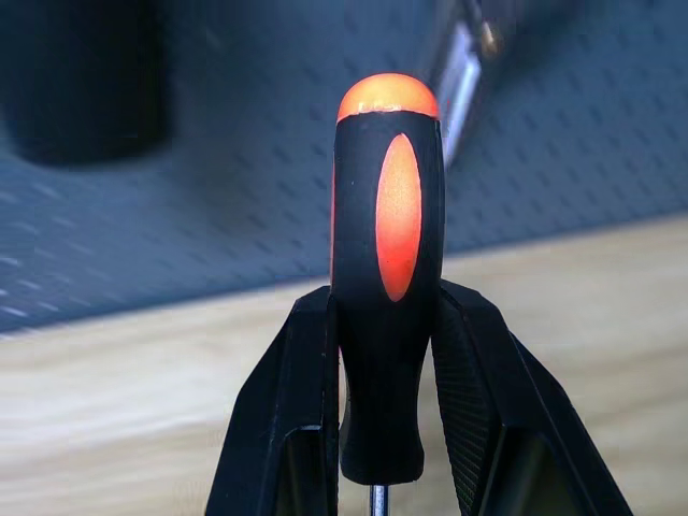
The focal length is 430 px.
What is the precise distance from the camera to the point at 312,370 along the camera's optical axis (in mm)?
68

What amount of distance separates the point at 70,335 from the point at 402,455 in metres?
0.31

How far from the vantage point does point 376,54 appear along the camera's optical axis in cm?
22.8

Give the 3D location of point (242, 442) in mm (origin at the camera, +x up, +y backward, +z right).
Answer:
(-26, -61, -15)

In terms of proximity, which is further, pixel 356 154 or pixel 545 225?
pixel 545 225

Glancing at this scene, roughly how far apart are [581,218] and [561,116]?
11.3 cm

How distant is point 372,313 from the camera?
88 millimetres

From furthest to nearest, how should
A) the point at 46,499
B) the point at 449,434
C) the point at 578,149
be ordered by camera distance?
the point at 578,149 → the point at 46,499 → the point at 449,434

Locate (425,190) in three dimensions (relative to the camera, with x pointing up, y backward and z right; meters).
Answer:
(0.014, -0.085, 0.016)

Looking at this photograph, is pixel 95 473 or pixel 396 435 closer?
pixel 396 435

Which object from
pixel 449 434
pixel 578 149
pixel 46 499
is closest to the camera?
pixel 449 434

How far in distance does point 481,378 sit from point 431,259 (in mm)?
29

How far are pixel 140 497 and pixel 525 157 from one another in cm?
32.4

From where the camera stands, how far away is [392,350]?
89 mm

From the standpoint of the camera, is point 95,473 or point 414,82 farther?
point 95,473

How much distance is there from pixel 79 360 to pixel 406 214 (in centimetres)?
30.6

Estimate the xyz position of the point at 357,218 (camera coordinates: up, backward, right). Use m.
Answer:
(0.008, -0.086, 0.003)

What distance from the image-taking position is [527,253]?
0.33 metres

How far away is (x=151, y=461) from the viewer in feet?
0.81

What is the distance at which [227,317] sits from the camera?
1.017 ft

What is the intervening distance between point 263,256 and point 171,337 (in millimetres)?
91

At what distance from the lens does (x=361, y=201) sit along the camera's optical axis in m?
0.09

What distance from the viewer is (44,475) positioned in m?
0.25
